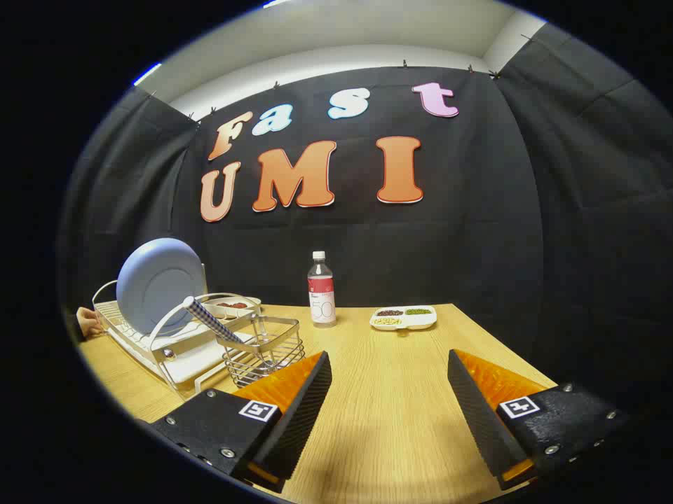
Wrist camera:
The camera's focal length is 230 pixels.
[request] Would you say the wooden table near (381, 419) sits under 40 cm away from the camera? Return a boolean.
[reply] True
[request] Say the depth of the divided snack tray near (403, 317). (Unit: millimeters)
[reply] 473 mm.
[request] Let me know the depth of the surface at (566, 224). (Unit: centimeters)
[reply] 42.9 cm.
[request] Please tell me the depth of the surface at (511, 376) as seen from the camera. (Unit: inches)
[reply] 2.9 in.
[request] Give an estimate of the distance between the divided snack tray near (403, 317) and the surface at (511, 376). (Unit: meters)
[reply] 0.414 m.
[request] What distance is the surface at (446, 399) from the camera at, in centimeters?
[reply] 16.5 cm.
